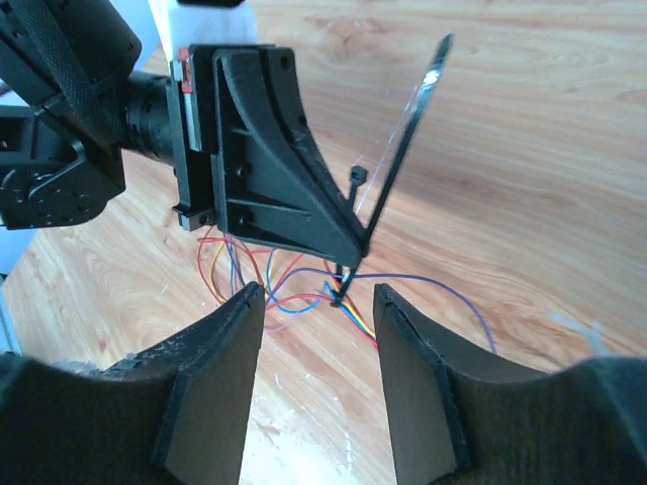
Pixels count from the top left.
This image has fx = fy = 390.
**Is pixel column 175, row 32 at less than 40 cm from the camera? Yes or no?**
Yes.

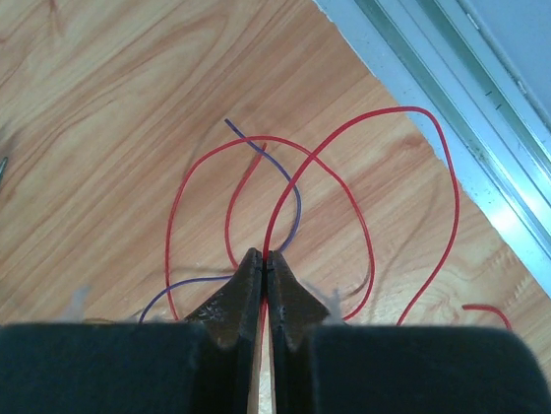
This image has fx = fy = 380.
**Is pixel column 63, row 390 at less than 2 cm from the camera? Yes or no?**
No.

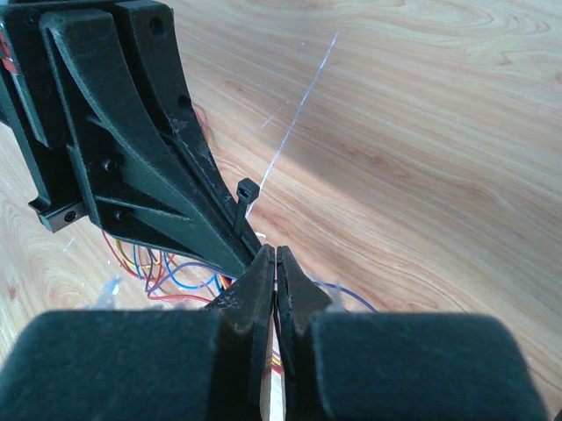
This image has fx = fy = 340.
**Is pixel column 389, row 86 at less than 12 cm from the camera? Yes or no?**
No.

